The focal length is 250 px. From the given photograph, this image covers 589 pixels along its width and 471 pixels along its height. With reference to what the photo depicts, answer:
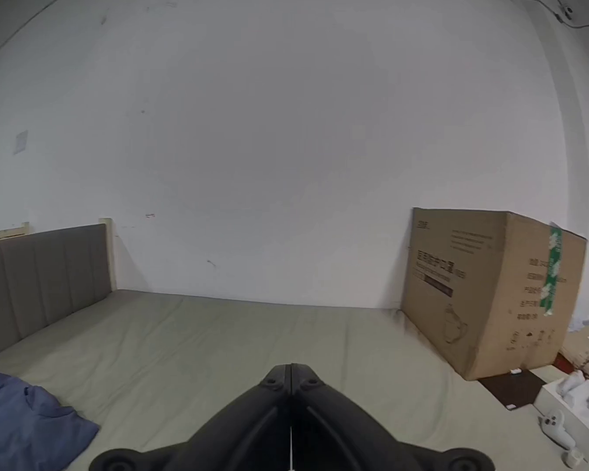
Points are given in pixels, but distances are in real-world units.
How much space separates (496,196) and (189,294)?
5.522 ft

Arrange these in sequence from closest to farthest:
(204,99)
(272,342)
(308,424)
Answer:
(308,424), (272,342), (204,99)

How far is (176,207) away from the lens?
109.0cm

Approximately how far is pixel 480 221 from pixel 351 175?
1.950 feet

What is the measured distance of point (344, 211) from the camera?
3.589ft

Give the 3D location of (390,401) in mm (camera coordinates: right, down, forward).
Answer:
(235, 389, 476)

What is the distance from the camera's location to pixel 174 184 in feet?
3.537

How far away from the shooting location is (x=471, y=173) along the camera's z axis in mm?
1046

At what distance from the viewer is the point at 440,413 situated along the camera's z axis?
0.410 meters

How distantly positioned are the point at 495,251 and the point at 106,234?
1.592 m

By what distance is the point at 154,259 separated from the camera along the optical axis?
111.3 centimetres

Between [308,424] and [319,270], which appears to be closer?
[308,424]

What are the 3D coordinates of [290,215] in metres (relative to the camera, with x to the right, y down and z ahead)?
(-0.016, -0.088, 1.095)

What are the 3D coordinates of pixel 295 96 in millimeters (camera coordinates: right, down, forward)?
(5, -641, 1040)

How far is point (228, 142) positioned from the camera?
1062 millimetres

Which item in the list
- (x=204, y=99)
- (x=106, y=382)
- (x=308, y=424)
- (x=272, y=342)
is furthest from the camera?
(x=204, y=99)

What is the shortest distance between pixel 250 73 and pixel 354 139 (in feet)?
1.913

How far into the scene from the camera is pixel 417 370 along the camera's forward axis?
598 mm

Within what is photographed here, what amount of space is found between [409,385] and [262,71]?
1.353 metres

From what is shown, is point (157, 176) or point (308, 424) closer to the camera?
point (308, 424)

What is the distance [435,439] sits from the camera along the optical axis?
33.6 centimetres

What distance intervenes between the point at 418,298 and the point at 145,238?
131.4 cm

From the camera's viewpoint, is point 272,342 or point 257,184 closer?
point 272,342
